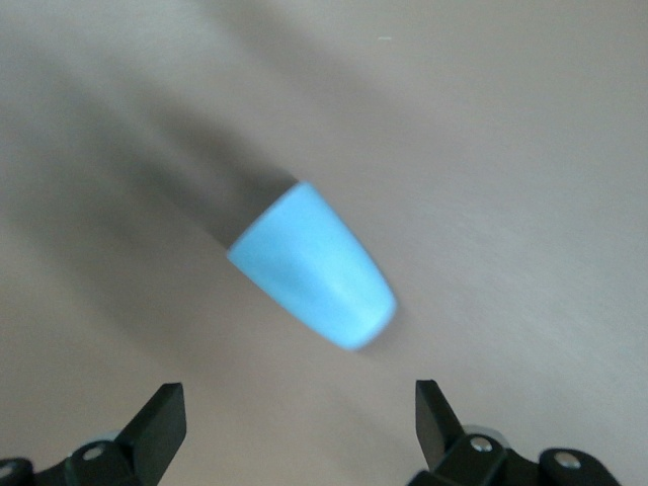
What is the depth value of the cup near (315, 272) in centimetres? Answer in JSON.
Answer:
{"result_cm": 25.3}
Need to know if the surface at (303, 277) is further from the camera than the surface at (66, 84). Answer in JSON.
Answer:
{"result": false}
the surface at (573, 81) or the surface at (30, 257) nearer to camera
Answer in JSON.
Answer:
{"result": "surface at (573, 81)"}
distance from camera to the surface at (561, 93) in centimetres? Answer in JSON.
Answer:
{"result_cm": 28.3}
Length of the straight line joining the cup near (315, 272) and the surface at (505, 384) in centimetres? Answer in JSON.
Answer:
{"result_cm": 18.2}
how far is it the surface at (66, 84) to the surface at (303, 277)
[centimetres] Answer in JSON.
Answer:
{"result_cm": 25.4}
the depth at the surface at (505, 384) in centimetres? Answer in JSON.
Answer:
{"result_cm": 30.5}
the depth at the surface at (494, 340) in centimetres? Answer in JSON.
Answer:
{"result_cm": 30.3}
